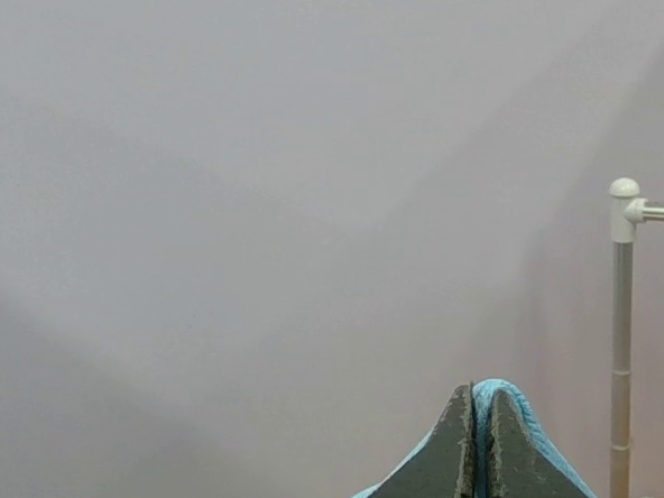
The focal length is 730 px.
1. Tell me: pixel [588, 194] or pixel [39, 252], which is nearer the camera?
Pixel [39, 252].
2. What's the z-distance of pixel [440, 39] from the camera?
Approximately 78.0 cm.
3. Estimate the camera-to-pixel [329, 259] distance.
Approximately 80.0 cm.
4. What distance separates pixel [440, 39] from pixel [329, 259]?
Approximately 26.0 cm.
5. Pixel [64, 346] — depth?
Approximately 74.5 cm.
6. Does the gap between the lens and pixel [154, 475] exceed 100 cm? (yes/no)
No.
